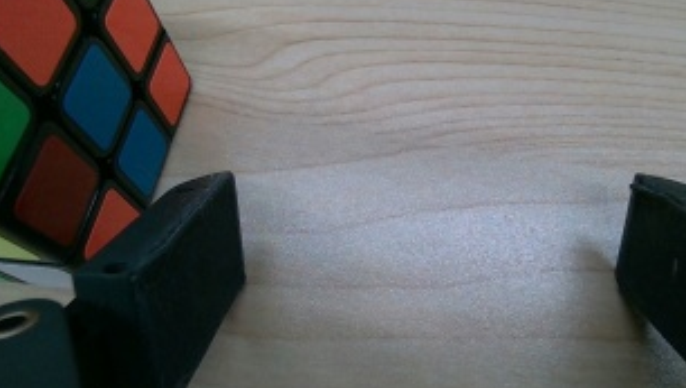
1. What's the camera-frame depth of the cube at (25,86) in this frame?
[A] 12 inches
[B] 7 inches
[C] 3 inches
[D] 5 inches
[C]
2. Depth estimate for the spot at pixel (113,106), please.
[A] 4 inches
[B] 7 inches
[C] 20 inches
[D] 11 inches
[A]
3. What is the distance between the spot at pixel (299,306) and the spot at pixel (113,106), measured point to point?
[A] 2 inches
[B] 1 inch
[A]
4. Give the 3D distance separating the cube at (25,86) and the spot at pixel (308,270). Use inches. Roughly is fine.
2 inches.
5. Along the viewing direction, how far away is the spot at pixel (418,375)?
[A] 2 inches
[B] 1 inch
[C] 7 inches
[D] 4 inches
[D]
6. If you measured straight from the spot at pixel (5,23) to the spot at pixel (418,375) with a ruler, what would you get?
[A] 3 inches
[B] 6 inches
[A]
